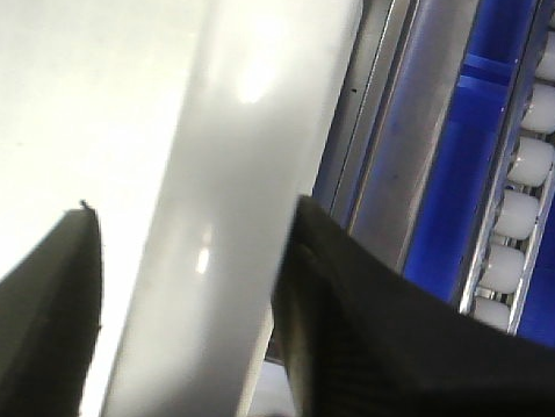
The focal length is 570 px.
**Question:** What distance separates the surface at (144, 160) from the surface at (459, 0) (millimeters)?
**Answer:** 192 mm or so.

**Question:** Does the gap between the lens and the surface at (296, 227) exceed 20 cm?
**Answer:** nope

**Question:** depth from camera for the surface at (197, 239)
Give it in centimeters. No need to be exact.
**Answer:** 8 cm, roughly.

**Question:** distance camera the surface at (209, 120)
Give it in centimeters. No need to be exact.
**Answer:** 8 cm, roughly.

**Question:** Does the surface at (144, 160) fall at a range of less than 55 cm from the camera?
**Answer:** yep

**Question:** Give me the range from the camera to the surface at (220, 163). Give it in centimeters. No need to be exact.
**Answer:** I'd estimate 8 cm.

